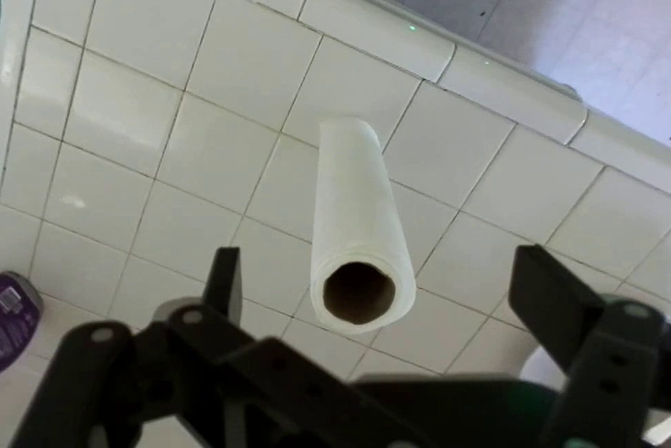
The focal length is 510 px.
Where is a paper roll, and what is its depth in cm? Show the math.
Position in the image: (362, 291)
Opposite edges: (313, 225), (401, 225)
Size in pixels = 401 - 313 = 88 px
Actual size ~ 5.7 cm
Distance from the camera = focal length * actual size / size in pixels = 510 * 5.7 / 88 = 33.0 cm
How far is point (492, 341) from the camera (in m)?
0.655
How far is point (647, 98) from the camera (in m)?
1.389
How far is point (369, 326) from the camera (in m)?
0.314
